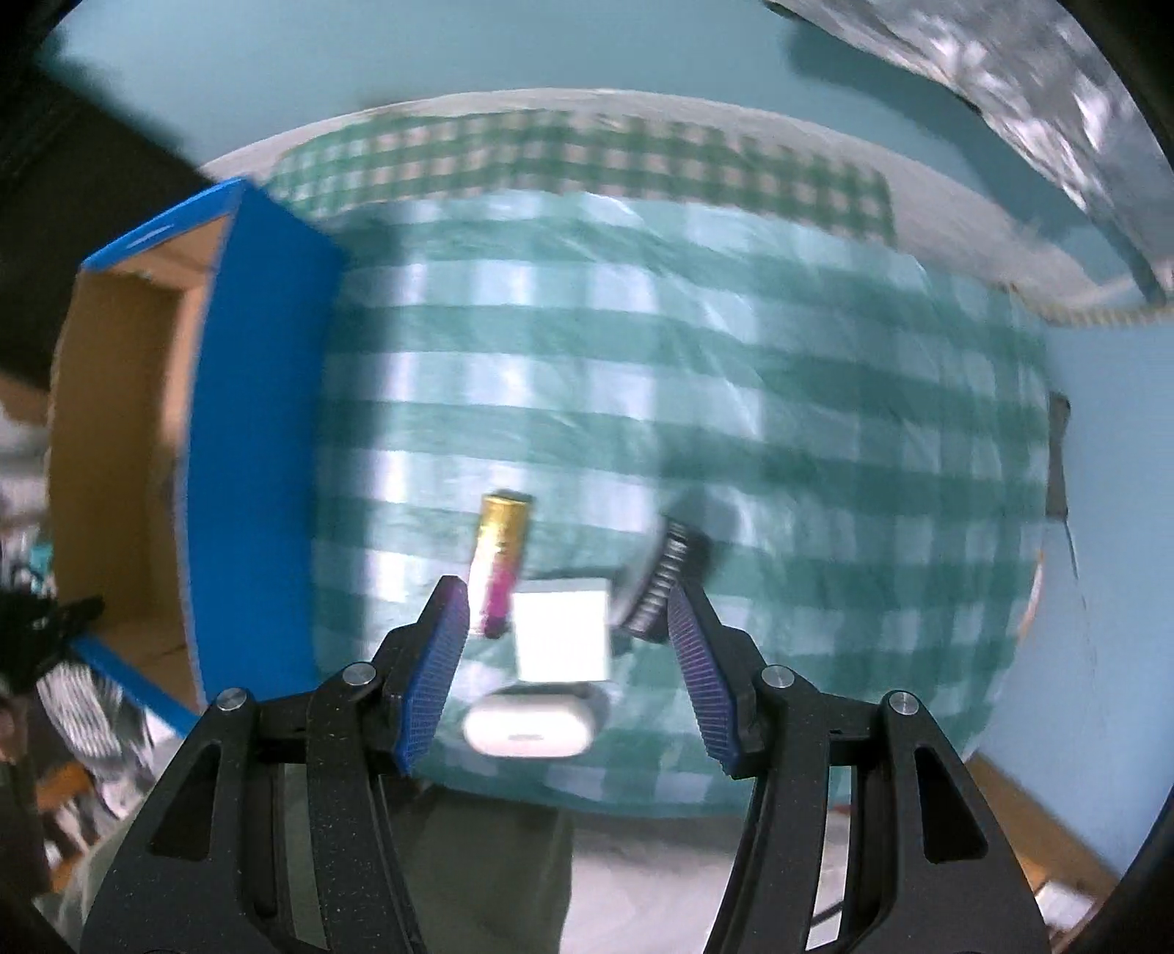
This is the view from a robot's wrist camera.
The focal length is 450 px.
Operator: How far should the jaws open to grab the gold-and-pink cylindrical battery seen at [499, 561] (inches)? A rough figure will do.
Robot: Maybe 1 inch.
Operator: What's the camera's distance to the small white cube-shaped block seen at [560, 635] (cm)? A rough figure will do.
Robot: It's 22 centimetres away.
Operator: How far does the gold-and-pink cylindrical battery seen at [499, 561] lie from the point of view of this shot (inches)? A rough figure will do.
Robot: 9 inches from the camera.
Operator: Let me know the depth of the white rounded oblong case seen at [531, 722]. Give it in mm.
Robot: Close to 221 millimetres.
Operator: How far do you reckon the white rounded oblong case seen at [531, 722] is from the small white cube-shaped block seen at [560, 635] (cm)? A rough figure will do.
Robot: Roughly 6 centimetres.
